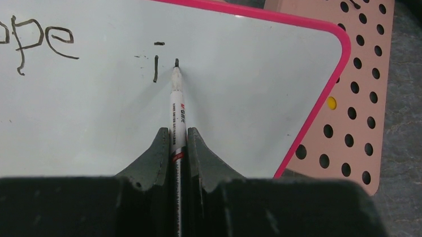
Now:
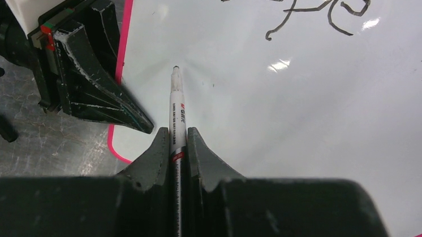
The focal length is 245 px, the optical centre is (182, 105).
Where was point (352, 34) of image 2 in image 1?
[78, 58]
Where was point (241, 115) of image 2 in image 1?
[49, 140]
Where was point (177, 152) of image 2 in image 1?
on the gripper
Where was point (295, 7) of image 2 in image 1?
[21, 45]
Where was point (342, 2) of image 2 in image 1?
[52, 35]
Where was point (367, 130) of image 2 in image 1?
[149, 130]
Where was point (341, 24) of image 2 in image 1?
[65, 51]
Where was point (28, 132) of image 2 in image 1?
out of view
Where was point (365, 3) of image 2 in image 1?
[68, 32]
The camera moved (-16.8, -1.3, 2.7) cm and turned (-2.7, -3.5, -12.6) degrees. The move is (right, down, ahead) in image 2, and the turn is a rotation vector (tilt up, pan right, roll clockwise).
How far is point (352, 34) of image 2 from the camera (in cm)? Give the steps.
In image 1: (78, 58)
Lens distortion: small
Corrected for the turn = (78, 58) rotated by (2.7, 3.5, 12.6) degrees = (108, 27)
Disparity in x = 108 - 352 = -244 px
Pixels from centre = 108 - 182 = -74 px
Depth = (focal length × move right - pixels from centre × move ahead) / disparity = (245 × (-16.8) - (-74) × 2.7) / (-244) = (-4116 - (-199.8)) / (-244) = -3916.2 / (-244) = 16.1 cm
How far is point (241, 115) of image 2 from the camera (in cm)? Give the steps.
In image 1: (49, 140)
Lens distortion: small
Corrected for the turn = (49, 140) rotated by (2.7, 3.5, 12.6) degrees = (65, 100)
Disparity in x = 65 - 241 = -176 px
Pixels from centre = 65 - 182 = -117 px
Depth = (focal length × move right - pixels from centre × move ahead) / disparity = (245 × (-16.8) - (-117) × 2.7) / (-176) = (-4116 - (-315.9)) / (-176) = -3800.1 / (-176) = 21.6 cm
